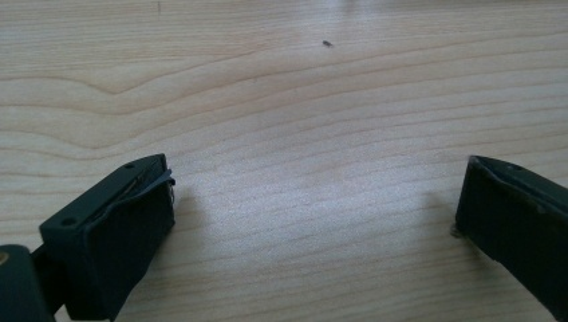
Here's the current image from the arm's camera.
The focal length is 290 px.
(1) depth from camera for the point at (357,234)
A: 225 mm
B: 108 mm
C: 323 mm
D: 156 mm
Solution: B
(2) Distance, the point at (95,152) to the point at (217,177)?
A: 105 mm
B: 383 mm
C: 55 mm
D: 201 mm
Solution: C
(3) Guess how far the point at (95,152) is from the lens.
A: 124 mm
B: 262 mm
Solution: A
